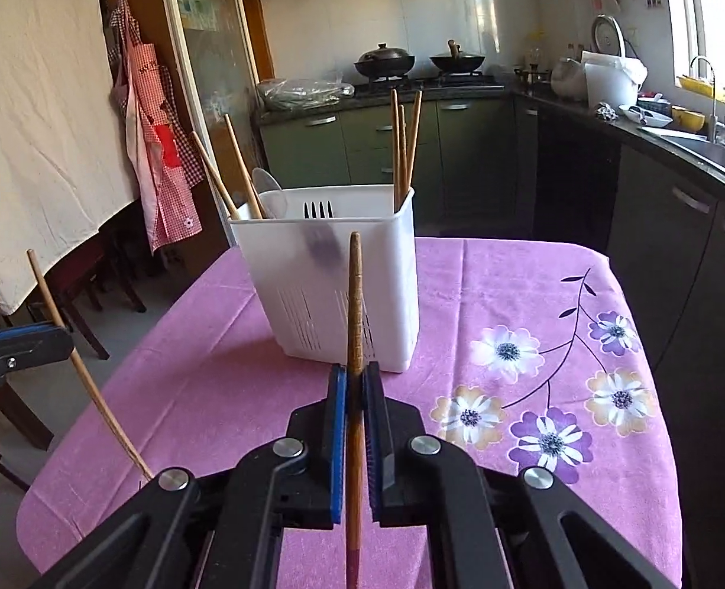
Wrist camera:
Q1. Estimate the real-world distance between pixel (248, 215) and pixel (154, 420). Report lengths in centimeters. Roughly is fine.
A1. approximately 23cm

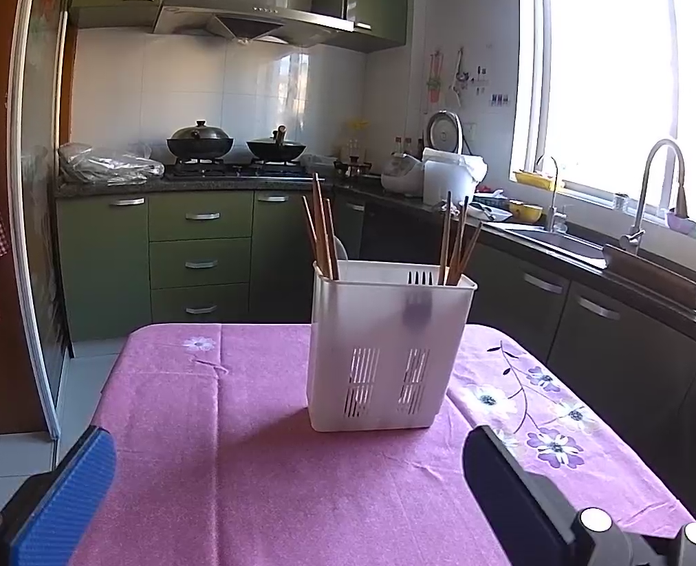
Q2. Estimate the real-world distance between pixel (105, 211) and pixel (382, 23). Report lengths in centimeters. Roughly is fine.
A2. approximately 171cm

